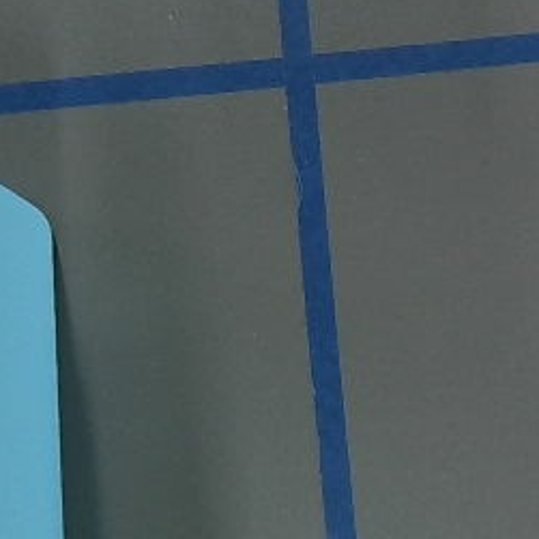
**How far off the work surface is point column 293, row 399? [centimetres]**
0.0

